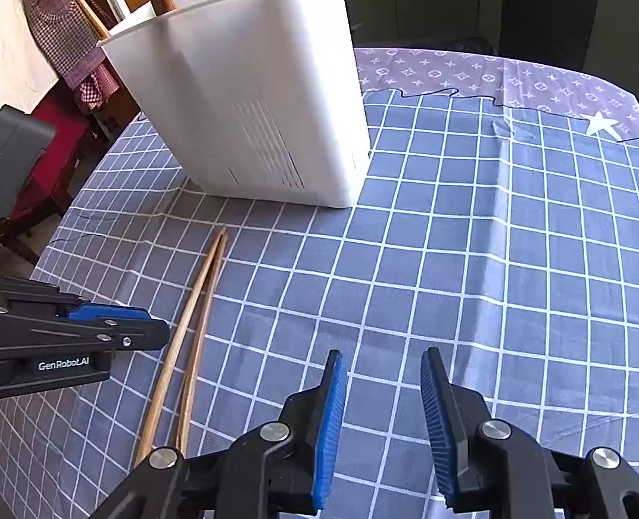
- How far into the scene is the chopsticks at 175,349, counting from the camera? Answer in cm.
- about 22 cm
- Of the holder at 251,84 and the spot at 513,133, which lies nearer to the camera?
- the holder at 251,84
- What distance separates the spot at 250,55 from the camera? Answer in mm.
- about 150 mm
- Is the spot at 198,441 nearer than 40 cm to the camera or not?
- yes
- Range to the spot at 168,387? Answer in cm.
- about 21 cm
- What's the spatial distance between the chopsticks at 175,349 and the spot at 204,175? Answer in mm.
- about 127 mm
